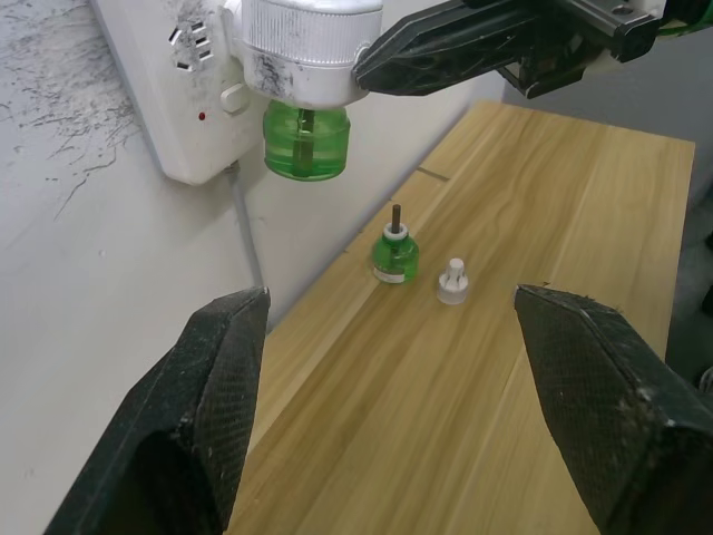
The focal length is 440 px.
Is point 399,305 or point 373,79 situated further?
point 399,305

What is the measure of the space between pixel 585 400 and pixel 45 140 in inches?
9.06

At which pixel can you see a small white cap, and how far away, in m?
(451, 282), 0.386 m

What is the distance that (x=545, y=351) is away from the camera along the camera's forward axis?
8.9 cm

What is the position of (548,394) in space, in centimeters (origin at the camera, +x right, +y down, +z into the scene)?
(3.9, 2.6, 8.7)

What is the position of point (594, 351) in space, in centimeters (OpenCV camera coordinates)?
(4.0, 1.4, 7.2)

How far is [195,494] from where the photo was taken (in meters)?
0.062

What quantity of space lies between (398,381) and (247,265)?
0.544ft

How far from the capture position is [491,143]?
575 mm

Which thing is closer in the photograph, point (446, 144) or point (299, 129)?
point (299, 129)

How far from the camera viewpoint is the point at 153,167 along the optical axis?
0.248 m

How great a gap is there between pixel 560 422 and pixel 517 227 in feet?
1.341

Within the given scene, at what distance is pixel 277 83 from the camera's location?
176mm

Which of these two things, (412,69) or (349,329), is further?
(349,329)

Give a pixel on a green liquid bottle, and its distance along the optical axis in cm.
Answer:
(306, 138), 19.2 cm

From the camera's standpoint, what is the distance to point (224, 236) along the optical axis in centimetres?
34.4

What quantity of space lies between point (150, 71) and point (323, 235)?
0.918 feet

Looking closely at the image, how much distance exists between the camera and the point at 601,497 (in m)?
0.069

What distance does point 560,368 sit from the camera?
0.270 feet
